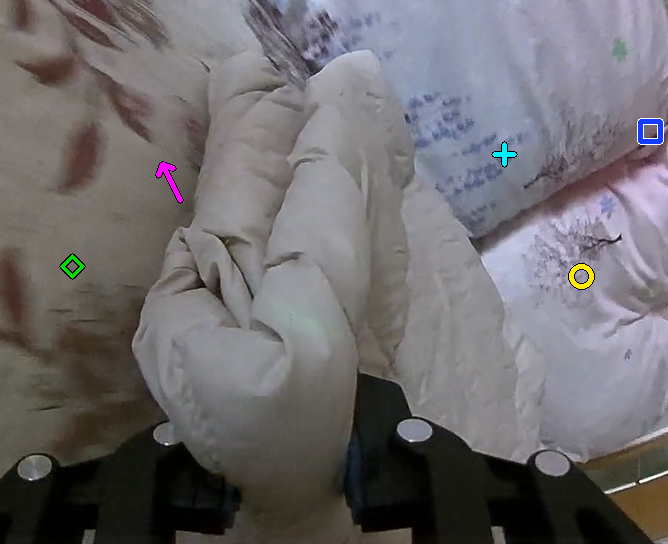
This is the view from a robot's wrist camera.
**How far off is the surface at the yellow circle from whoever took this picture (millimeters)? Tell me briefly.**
Looks like 466 millimeters.

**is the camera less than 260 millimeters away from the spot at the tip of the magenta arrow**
Yep.

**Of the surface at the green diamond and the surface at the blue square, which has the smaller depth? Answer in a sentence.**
I'd say the surface at the green diamond.

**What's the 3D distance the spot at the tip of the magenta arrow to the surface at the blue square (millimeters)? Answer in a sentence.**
That's roughly 492 millimeters.

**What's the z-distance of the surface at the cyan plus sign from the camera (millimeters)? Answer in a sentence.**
The depth is 388 millimeters.

